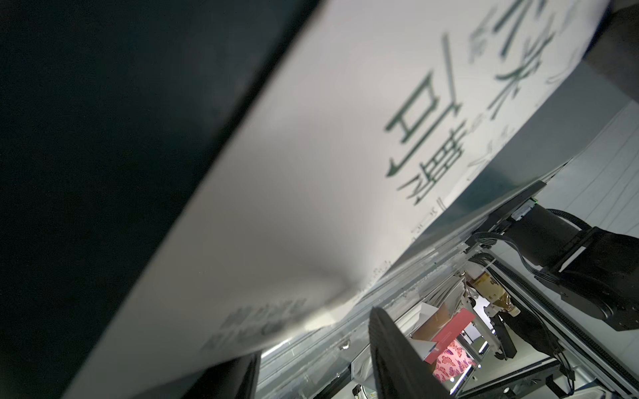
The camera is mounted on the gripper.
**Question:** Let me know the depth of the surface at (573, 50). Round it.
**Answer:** Looks like 7 cm.

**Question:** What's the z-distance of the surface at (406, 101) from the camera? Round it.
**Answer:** I'd estimate 5 cm.

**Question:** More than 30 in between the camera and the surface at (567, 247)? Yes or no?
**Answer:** No.

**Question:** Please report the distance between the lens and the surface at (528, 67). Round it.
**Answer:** That's 6 cm.

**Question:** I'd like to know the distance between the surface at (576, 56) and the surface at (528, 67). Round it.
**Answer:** Around 3 cm.

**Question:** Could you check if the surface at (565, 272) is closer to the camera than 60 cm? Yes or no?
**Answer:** Yes.

